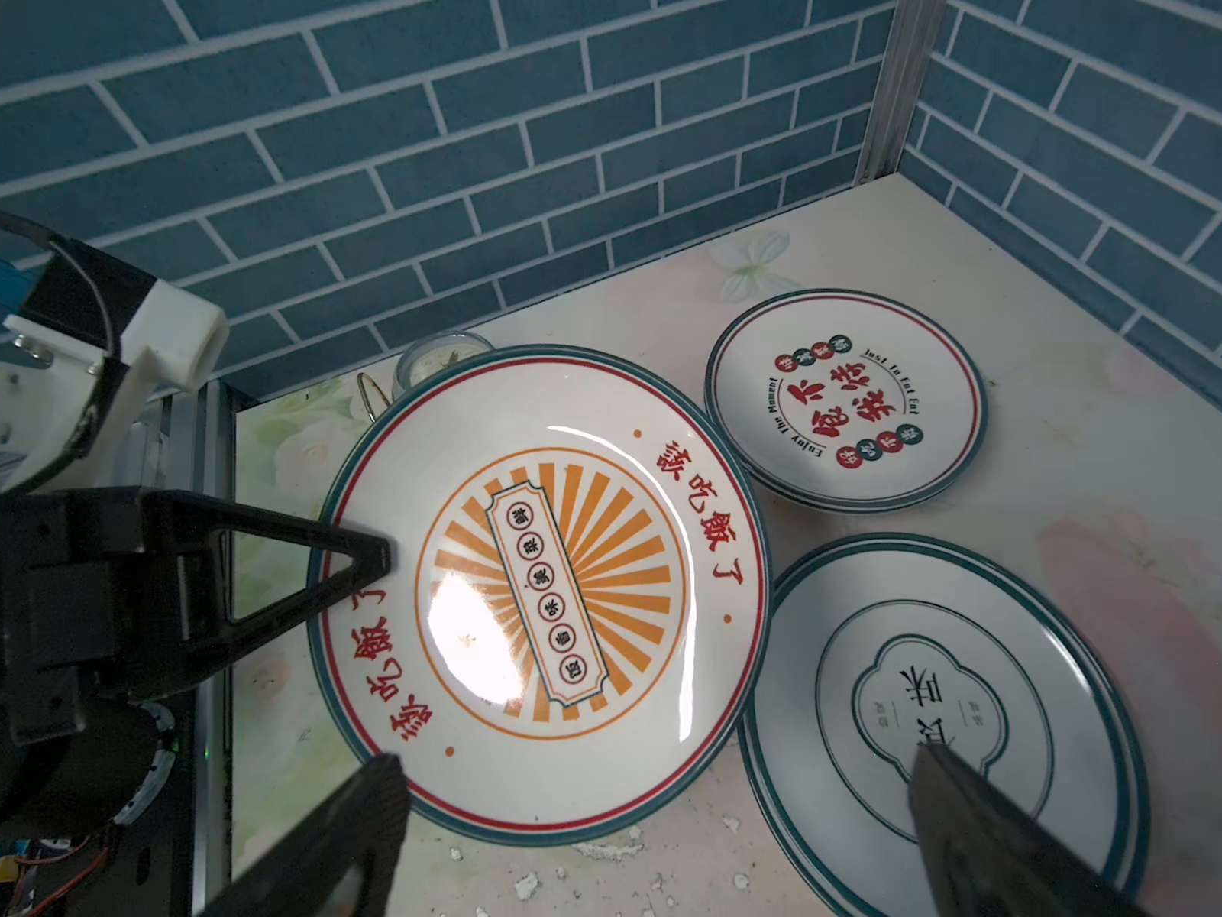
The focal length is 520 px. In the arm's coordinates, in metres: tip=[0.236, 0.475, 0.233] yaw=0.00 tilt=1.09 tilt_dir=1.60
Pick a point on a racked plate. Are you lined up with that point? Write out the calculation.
Racked plate: at (548, 654)
Where the gripper would land if lowered vertically: (669, 838)
Gap right in the image: about -0.051 m
Gap up in the image: about 0.063 m
Image right, in the arm's axes = (cos(yaw), sin(yaw)) = (cos(0.00), sin(0.00)) = (1.000, 0.000)
Image up, in the arm's axes = (-sin(yaw), cos(yaw)) = (0.000, 1.000)
Move = gap right * image right + gap up * image up = -0.051 * (1.000, 0.000) + 0.063 * (0.000, 1.000) = (-0.051, 0.063) m
Goal = tip + move = (0.236, 0.475) + (-0.051, 0.063) = (0.185, 0.538) m
Length of the move = sqrt((-0.051)^2 + 0.063^2) = 0.081 m
Lined up (within 0.02 m)? 0.081 >= 0.02, so no
